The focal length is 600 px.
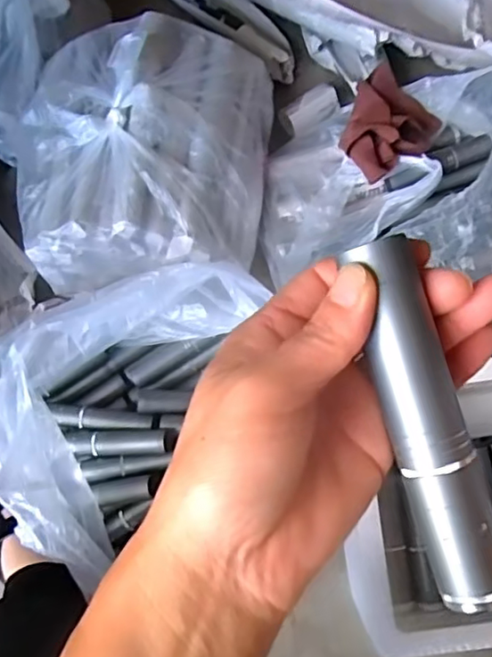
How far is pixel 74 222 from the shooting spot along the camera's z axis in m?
0.631

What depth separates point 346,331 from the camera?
0.195 metres

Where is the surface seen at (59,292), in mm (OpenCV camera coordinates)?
(-225, -43, 719)

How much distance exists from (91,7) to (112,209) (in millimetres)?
351

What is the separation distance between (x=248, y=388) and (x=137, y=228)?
1.542 feet

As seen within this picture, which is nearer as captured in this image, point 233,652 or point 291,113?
point 233,652

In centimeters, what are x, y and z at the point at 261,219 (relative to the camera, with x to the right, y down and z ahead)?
(1.8, -12.8, 71.1)

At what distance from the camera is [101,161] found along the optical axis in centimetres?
65.0

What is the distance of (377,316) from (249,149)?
0.533 metres

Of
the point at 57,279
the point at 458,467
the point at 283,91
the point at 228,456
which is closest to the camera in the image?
the point at 228,456

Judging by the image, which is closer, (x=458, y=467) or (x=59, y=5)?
(x=458, y=467)

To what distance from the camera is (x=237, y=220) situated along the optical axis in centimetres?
68.0

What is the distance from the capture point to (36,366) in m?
0.609

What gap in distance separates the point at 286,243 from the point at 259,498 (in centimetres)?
52.8

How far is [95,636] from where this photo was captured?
18.6 cm

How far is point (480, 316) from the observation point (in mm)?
213

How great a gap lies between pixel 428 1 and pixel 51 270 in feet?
1.870

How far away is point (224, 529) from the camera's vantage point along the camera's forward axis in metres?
0.183

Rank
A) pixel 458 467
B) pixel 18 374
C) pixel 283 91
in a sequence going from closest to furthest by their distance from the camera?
pixel 458 467 → pixel 18 374 → pixel 283 91

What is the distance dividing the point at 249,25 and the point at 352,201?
11.90 inches

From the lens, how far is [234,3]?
82.9 centimetres

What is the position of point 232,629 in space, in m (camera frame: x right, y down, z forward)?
(-0.004, 0.096, 0.187)

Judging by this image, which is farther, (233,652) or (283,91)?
(283,91)
